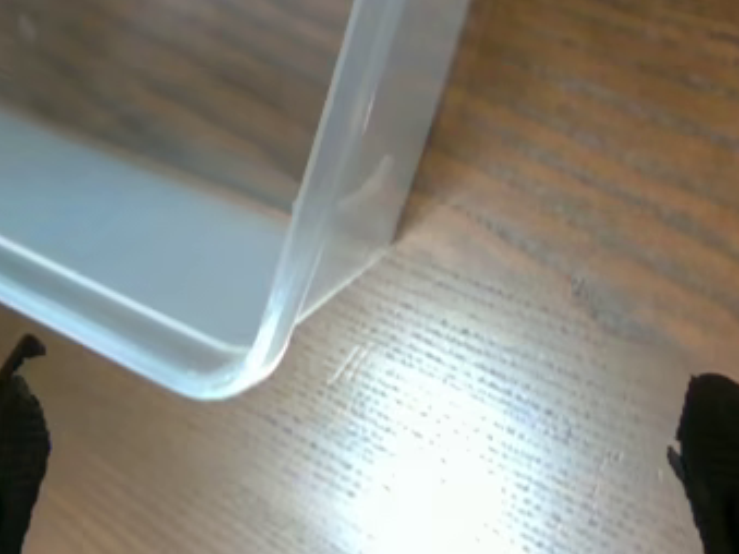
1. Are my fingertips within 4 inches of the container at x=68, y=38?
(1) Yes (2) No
(2)
